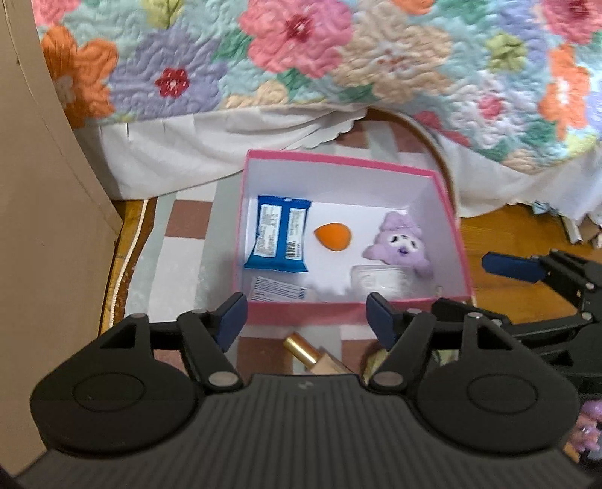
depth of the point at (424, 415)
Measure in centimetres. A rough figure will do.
5 cm.
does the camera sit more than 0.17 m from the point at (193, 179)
Yes
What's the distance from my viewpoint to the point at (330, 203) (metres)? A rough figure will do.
I'd estimate 0.45 m.
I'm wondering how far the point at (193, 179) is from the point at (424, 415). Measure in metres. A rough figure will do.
It's about 0.43 m.
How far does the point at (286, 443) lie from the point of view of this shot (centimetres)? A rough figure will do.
I'd say 4 cm.
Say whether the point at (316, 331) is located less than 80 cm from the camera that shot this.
Yes
